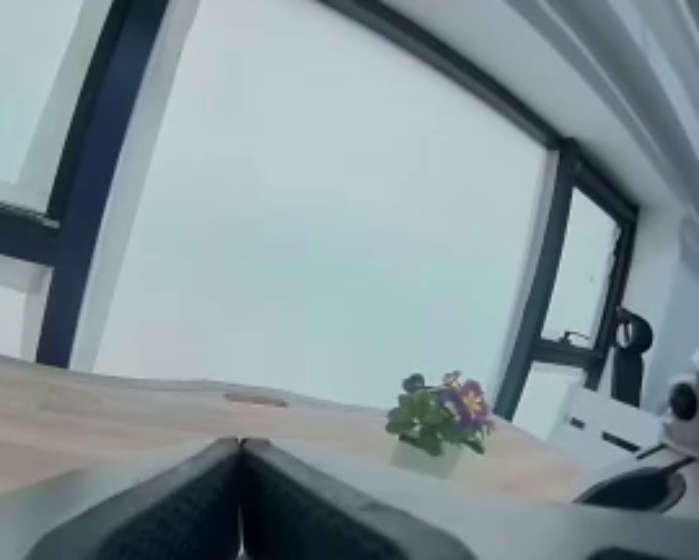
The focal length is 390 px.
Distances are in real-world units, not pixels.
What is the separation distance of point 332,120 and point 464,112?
0.543 m

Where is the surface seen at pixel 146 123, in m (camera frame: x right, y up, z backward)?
(-0.454, 0.368, -0.771)

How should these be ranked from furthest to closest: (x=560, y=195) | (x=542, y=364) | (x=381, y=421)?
(x=542, y=364) → (x=560, y=195) → (x=381, y=421)

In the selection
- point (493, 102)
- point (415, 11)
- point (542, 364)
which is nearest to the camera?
point (415, 11)

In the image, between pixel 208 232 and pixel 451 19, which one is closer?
pixel 208 232

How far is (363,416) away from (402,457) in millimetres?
254

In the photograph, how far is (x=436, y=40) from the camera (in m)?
1.135

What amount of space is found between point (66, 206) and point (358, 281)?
0.819m

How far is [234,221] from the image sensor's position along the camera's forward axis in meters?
0.939

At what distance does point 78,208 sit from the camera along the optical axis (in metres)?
0.643

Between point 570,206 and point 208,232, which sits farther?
point 570,206

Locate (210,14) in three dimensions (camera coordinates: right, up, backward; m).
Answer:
(-0.309, 0.667, -0.804)

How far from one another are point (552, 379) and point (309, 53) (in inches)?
71.91

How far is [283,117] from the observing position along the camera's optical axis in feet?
3.157

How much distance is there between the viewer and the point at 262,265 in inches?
39.49

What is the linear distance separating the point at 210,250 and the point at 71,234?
13.67 inches

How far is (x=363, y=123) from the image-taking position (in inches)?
43.33

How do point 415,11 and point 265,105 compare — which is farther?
point 415,11

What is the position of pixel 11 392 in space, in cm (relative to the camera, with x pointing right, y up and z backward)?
(-39.8, -14.9, -34.9)

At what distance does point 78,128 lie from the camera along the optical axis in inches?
24.79

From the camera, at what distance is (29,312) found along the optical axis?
663 mm

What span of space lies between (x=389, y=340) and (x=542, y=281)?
2.485ft

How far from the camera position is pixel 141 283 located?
2.738ft
